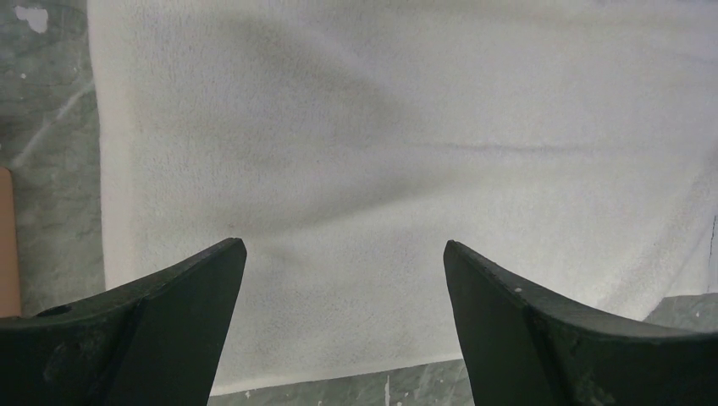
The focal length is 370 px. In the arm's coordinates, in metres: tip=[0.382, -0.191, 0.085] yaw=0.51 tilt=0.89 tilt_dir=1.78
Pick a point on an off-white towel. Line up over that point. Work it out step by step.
Off-white towel: pixel (350, 131)
Spot straight below the gripper: (304, 228)
Error right in the picture ~ 0.027 m
Error up in the picture ~ 0.059 m
Picture right, in the arm's axes = (cos(yaw), sin(yaw)) = (cos(0.51), sin(0.51)) = (0.873, 0.488)
Picture up, in the arm's axes = (-sin(yaw), cos(yaw)) = (-0.488, 0.873)
Move = error right * picture right + error up * picture up = 0.027 * (0.873, 0.488) + 0.059 * (-0.488, 0.873) = (-0.005, 0.065) m
New position = tip + move = (0.382, -0.191) + (-0.005, 0.065) = (0.377, -0.126) m
Distance to move = sqrt((-0.005)**2 + 0.065**2) = 0.065 m
Lined up before moving (within 0.02 m)? 0.065 >= 0.02, so no
